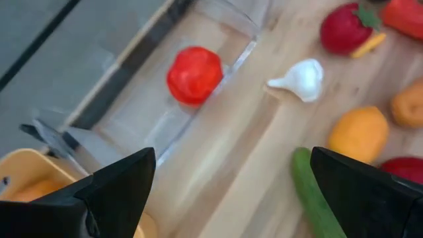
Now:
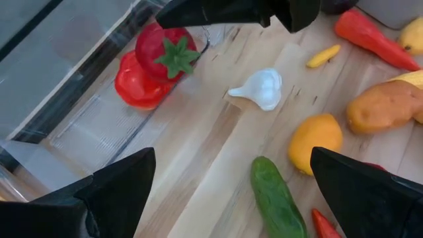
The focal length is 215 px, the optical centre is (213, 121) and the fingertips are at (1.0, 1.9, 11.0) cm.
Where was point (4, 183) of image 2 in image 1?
[70, 160]
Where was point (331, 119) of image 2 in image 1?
[376, 113]
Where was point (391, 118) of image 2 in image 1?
out of view
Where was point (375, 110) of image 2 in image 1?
out of view
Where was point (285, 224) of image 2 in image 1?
[328, 213]
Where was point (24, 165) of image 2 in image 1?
[83, 146]
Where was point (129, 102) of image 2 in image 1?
[177, 96]
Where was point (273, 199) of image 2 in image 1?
[314, 188]
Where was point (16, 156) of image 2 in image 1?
[76, 138]
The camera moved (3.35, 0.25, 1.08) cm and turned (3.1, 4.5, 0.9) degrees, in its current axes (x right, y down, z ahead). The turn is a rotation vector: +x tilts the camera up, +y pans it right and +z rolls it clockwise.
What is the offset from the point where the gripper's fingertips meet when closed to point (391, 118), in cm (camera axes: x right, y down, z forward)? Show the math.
Same point in image 1: out of view, so can't triangulate
Estimated depth ≈ 25.9 cm
Right of the camera ≈ 21.8 cm
Down from the camera ≈ -0.3 cm
From the fingertips = (right, down, depth) - fingertips = (21.8, -0.3, 25.9) - (1.0, 1.9, 11.0) = (20.8, -2.2, 14.9) cm
Between the fingers? no
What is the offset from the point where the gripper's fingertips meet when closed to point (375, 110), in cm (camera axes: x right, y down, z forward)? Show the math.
Same point in image 1: out of view, so can't triangulate
Estimated depth ≈ 26.4 cm
Right of the camera ≈ 20.1 cm
Down from the camera ≈ -1.3 cm
From the fingertips = (right, down, depth) - fingertips = (20.1, -1.3, 26.4) - (1.0, 1.9, 11.0) = (19.1, -3.2, 15.4) cm
Between the fingers? no
